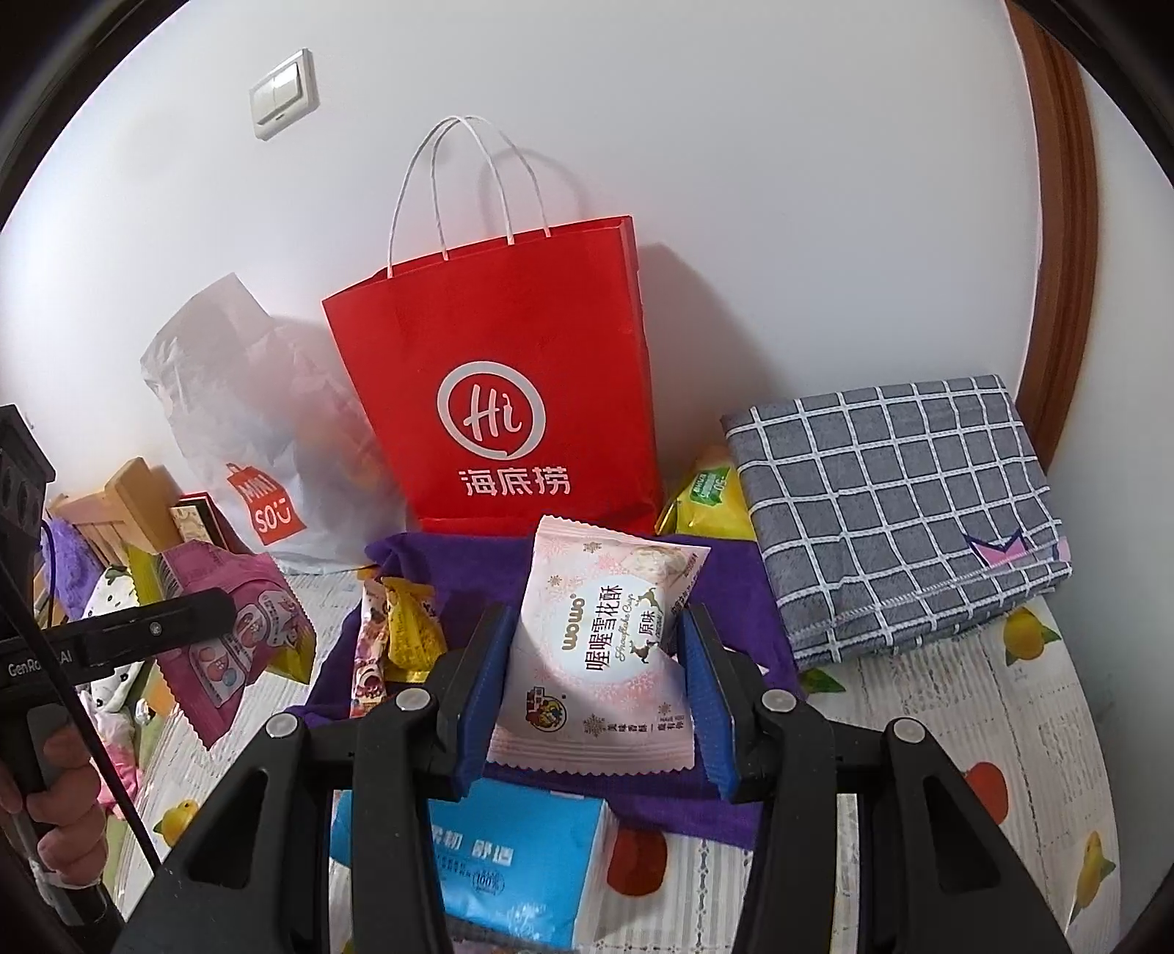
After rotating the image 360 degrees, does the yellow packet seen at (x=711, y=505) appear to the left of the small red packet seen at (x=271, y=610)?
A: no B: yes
A

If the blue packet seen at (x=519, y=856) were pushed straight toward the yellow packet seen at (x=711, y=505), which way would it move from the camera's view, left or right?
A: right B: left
A

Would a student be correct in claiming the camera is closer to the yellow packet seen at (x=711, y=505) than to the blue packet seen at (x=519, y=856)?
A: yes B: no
B

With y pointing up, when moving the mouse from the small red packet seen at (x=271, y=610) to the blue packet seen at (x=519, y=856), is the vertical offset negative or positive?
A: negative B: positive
A

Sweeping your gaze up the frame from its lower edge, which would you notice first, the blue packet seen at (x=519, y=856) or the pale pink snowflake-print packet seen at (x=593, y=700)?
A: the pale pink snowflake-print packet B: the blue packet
B

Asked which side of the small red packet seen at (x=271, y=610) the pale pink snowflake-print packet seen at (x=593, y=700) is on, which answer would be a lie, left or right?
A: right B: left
B

